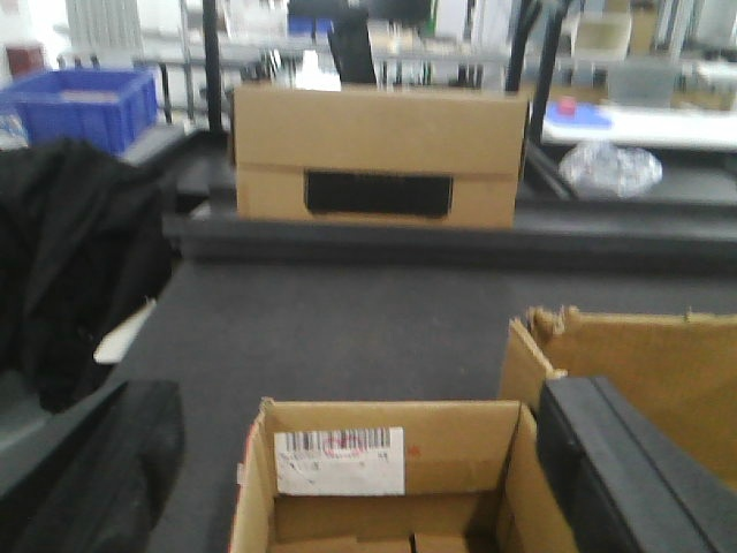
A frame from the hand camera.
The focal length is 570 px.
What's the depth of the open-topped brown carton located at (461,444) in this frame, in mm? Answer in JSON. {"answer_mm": 443}
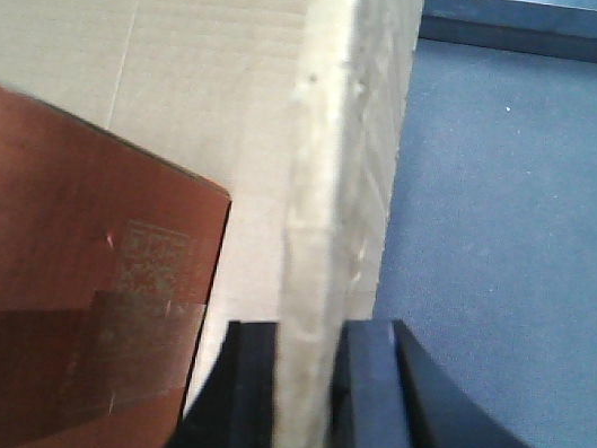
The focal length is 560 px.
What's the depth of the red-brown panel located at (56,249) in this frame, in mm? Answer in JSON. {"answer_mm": 152}
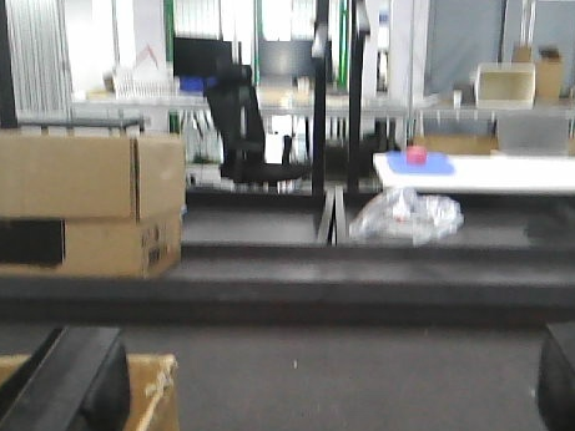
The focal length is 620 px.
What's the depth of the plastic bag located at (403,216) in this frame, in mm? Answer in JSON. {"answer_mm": 1600}
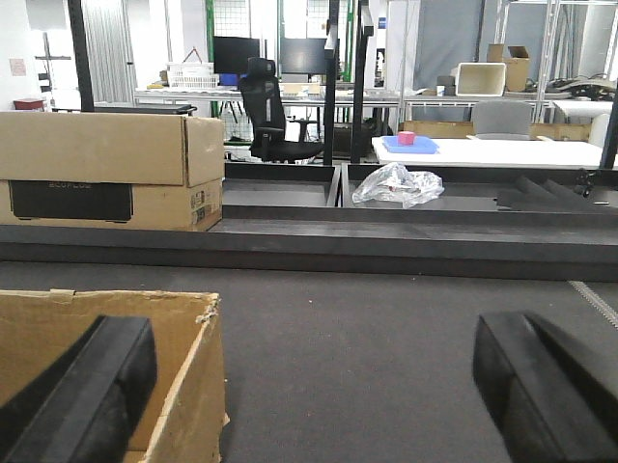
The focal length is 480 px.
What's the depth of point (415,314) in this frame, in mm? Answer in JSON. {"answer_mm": 784}
